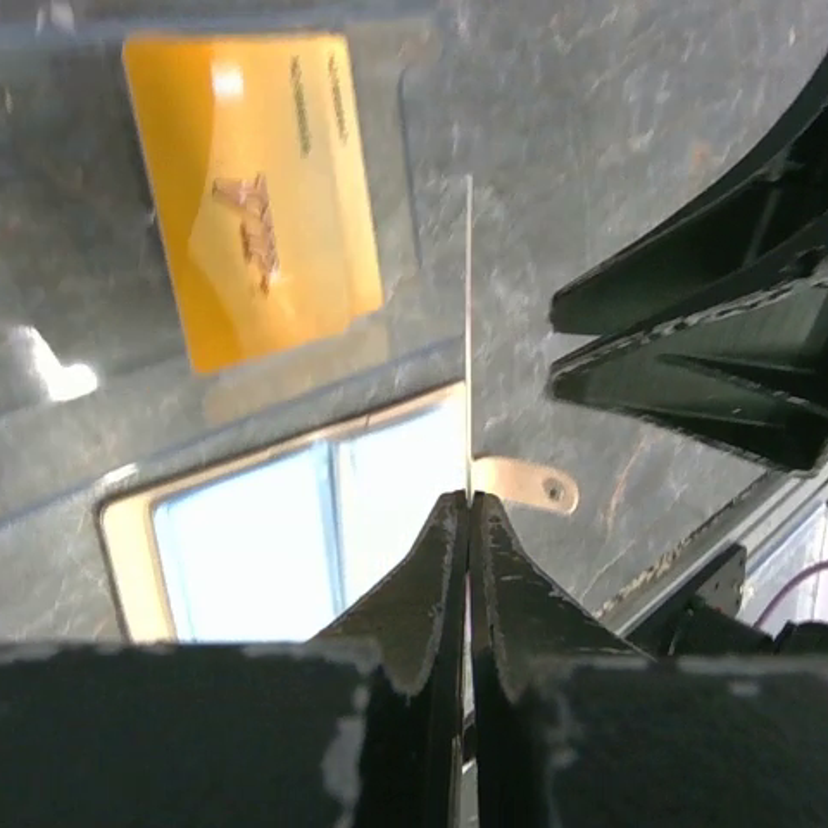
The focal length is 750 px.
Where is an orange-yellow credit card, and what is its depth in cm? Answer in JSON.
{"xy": [240, 99], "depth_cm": 19.7}
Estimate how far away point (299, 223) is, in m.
0.219
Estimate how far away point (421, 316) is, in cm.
30.6
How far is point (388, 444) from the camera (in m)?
0.307
